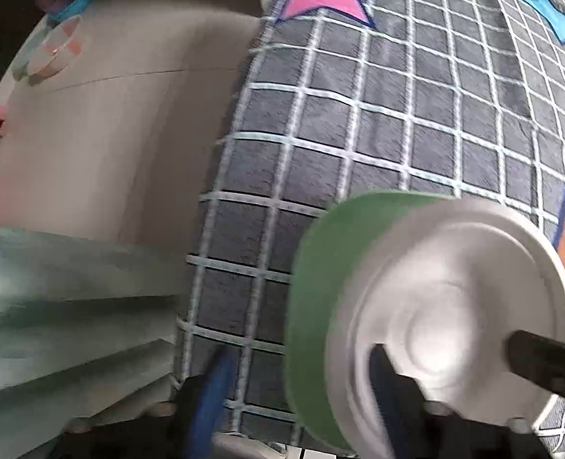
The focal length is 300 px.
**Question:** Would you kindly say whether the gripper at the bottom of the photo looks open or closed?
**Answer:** The gripper looks open, with its dark fingers spread apart.

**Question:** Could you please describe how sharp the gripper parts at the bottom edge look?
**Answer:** The gripper parts at the bottom edge look blurry and out of focus.

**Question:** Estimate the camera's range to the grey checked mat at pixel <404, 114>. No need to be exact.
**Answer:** 230 mm, roughly.

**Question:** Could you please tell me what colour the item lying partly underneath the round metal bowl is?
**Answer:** The item partly underneath the bowl is green.

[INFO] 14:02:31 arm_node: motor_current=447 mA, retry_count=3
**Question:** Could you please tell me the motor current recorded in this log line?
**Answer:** The motor current recorded in the log line is 447 mA.

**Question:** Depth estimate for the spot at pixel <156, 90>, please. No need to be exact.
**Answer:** Its depth is about 898 mm.

